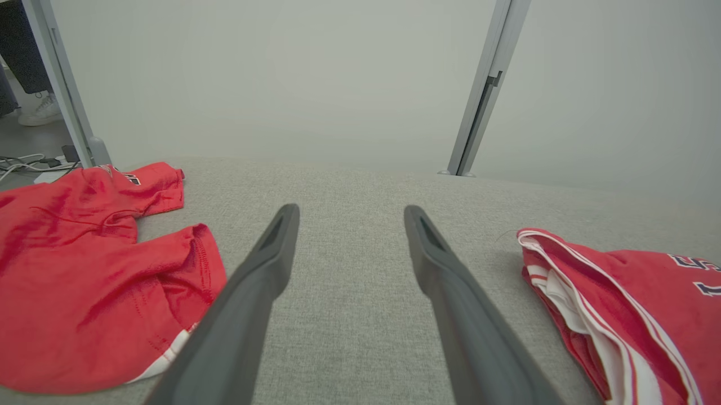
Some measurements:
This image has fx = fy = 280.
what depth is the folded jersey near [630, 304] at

Approx. 19.2 centimeters.

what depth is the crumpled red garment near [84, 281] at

Approx. 18.6 centimeters.

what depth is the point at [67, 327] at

Approx. 16.0 centimeters.

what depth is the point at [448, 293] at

Approx. 6.9 centimeters.

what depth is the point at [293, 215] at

Approx. 9.6 centimeters.

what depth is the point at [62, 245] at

Approx. 21.8 centimeters.

